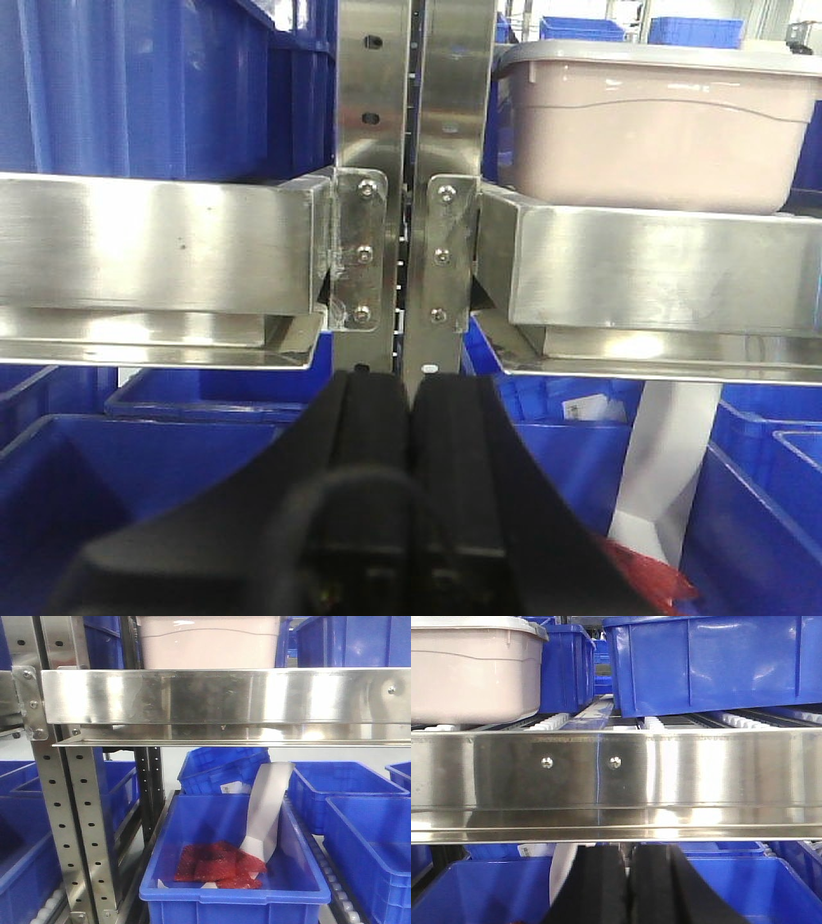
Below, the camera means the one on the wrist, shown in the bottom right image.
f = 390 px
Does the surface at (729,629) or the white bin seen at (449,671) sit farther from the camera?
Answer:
the surface at (729,629)
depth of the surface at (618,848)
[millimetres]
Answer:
110 millimetres
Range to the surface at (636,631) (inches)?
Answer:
25.9 inches
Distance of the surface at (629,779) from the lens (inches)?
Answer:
13.2 inches
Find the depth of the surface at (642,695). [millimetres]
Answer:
695 millimetres
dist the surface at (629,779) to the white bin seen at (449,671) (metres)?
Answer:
0.365 metres
